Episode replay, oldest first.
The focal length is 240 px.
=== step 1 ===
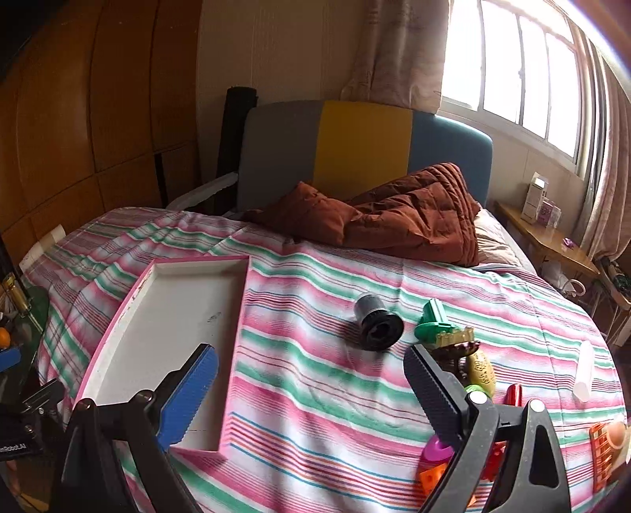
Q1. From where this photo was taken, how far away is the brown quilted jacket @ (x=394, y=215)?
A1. Estimated at 45.9 cm.

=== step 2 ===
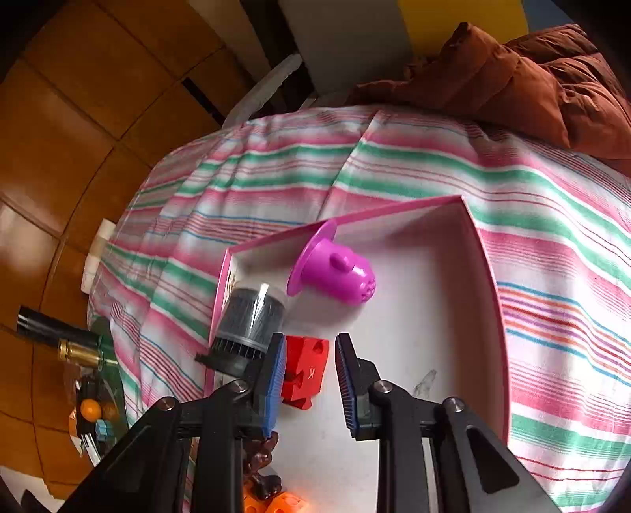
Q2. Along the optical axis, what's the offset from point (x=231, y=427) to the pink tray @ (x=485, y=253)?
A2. Approximately 4.7 cm.

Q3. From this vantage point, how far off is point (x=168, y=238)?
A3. It's roughly 32.9 cm from the lens.

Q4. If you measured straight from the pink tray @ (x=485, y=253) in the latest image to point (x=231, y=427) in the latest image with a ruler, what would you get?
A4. Just about 13.9 cm.

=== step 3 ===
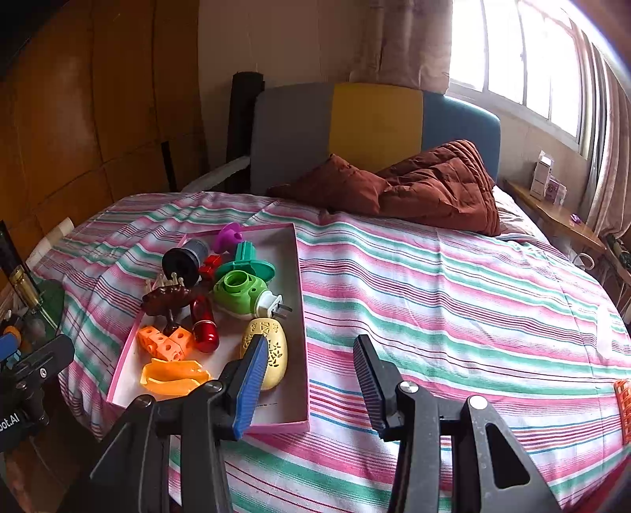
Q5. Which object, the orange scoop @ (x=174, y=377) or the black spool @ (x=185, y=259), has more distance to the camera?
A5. The black spool is further.

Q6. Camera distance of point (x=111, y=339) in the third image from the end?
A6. Close to 23.7 cm.

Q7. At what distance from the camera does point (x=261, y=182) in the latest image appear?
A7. Maybe 107.4 cm.

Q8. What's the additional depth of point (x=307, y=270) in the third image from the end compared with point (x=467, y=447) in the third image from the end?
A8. Close to 34.9 cm.

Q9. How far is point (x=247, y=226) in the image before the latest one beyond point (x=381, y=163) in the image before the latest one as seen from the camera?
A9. I'd say 4.9 cm.

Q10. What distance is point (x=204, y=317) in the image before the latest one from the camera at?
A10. The camera is 22.7 cm from point (x=204, y=317) in the image before the latest one.

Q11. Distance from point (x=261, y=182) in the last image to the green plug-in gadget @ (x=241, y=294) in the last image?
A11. I get 96.4 cm.

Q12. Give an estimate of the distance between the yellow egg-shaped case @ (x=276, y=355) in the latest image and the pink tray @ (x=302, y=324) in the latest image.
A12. Somewhere around 4.3 cm.

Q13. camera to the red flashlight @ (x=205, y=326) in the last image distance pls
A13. Approximately 22.3 cm.

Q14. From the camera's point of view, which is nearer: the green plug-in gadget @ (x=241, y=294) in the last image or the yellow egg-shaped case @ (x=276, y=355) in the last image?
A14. The yellow egg-shaped case is nearer the lens.

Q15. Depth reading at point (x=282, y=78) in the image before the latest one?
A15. That's 55.9 cm.

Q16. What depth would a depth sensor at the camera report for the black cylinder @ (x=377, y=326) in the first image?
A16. It's roughly 27.4 cm from the lens.

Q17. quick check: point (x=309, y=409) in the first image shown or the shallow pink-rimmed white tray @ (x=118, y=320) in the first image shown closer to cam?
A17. Looks like point (x=309, y=409) in the first image shown.

